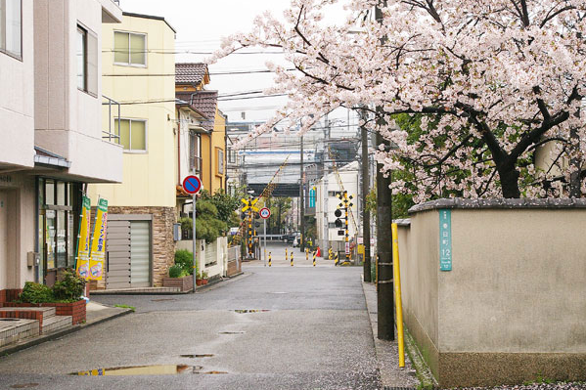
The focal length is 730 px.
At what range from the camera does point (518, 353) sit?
7.73 meters

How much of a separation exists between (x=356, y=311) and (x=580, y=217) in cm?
997

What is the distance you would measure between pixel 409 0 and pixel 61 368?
7262 millimetres

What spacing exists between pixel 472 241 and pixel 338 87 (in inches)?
130

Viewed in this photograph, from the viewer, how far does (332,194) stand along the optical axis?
7354 centimetres

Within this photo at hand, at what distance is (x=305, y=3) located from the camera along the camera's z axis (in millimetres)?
9849

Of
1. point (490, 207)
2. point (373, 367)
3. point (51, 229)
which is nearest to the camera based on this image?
point (490, 207)

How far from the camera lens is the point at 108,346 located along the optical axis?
11887 mm

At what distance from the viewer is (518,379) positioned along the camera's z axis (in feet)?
25.3

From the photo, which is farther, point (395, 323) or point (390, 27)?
point (395, 323)

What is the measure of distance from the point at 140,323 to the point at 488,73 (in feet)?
31.2

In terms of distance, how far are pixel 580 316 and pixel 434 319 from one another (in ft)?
5.02

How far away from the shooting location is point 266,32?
388 inches

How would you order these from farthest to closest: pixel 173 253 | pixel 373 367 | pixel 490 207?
pixel 173 253 → pixel 373 367 → pixel 490 207

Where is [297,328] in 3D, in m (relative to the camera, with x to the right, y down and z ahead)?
(0.09, 2.57, 13.99)

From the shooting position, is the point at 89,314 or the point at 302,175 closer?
the point at 89,314

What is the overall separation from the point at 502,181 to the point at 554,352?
2993 mm

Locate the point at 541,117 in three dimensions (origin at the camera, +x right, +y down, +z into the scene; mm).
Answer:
(3678, -1144, 10766)

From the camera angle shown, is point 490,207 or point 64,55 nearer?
point 490,207

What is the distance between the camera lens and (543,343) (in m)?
7.73

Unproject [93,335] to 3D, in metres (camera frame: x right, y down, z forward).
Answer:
(-3.64, 2.57, 13.31)

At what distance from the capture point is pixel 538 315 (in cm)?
776

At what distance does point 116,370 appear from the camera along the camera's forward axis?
9.57 meters
